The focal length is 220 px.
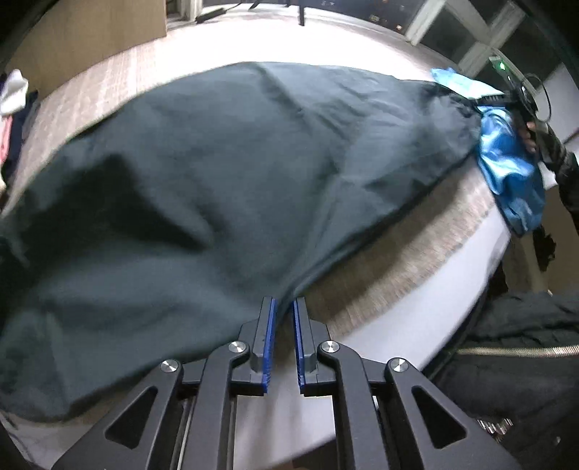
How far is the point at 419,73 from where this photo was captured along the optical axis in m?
0.458

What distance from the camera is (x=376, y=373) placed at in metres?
0.065

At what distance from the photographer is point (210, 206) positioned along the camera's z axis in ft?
0.458

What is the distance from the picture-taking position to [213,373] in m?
0.062

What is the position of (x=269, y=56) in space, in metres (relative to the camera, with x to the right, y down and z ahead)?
(-0.031, -0.341, 0.302)

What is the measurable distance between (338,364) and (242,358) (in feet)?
0.112

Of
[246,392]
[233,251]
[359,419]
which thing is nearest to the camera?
[359,419]

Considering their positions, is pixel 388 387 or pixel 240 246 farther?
pixel 240 246

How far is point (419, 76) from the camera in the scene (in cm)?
44.3

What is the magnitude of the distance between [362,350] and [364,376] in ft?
0.443

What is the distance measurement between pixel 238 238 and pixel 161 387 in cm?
9.9

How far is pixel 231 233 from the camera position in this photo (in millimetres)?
138

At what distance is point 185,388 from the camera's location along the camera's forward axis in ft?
0.193

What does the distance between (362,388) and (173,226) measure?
13.5 centimetres

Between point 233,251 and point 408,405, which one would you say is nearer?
point 408,405

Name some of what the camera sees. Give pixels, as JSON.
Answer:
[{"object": "small green light", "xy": [502, 65]}, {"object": "dark garment", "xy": [224, 188]}, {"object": "bed", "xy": [416, 289]}]

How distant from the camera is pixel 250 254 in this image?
0.446 ft

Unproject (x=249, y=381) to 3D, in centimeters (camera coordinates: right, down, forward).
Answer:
(-1.2, 4.7, 6.4)
